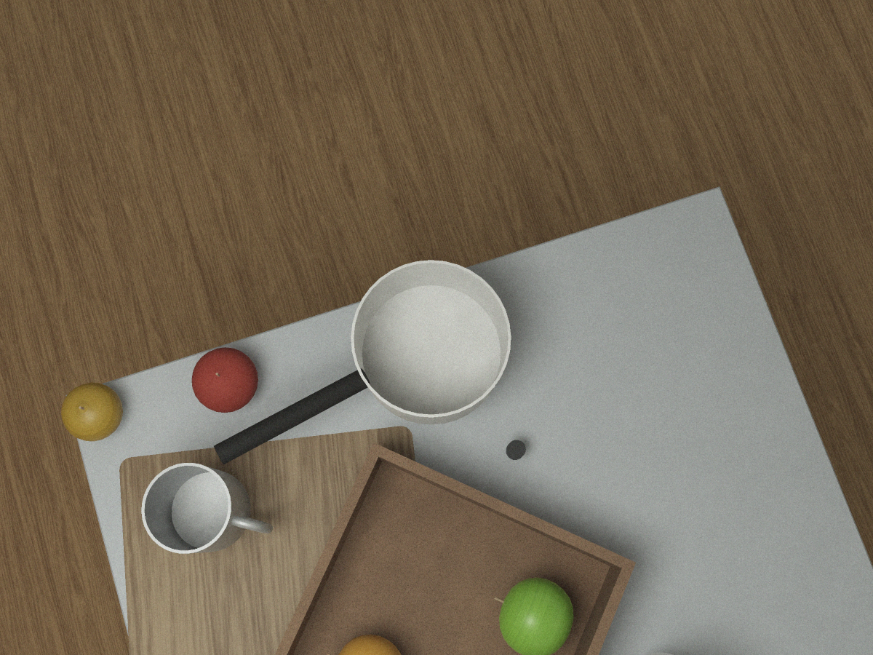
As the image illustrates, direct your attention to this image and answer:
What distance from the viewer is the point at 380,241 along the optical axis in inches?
79.06

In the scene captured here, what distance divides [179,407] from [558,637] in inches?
19.30

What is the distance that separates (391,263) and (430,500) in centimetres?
91.0

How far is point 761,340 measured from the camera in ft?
3.901

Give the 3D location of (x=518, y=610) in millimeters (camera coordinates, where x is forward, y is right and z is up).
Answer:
(1054, 84, -289)

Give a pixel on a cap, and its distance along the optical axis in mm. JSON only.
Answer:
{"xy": [516, 450], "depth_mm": 1141}

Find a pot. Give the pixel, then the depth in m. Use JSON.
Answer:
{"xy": [410, 352], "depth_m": 1.182}

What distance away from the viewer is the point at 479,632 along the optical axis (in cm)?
112.1

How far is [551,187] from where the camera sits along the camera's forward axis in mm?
2030

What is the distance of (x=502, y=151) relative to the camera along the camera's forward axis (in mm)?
2045

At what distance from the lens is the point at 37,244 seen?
200.6 centimetres

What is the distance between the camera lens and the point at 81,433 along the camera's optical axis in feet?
3.668

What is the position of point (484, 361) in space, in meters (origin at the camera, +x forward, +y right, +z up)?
(1.180, 0.055, -0.039)

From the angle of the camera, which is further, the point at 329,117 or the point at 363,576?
the point at 329,117

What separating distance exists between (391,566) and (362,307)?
28.8 centimetres

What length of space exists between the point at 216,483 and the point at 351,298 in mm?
868

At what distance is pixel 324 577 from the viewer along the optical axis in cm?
108.7
